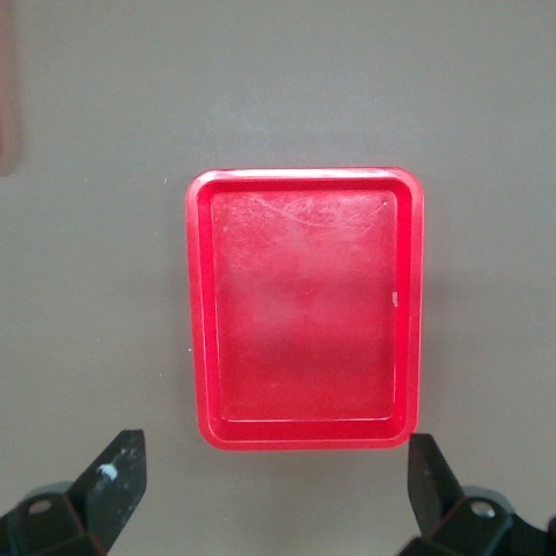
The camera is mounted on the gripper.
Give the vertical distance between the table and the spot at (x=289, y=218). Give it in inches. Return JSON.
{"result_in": 0.0}

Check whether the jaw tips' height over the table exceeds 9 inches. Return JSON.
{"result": true}

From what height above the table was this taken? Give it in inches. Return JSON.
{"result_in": 21.1}

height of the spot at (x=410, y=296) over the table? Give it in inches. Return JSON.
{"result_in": 0.8}

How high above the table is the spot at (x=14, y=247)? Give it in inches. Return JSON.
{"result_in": 0.0}

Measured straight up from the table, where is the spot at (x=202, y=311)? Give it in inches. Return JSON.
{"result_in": 0.9}

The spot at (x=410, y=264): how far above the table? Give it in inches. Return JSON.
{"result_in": 0.7}

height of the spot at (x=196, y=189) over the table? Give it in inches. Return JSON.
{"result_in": 1.2}

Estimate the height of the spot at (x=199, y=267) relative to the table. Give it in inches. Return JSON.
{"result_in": 1.0}

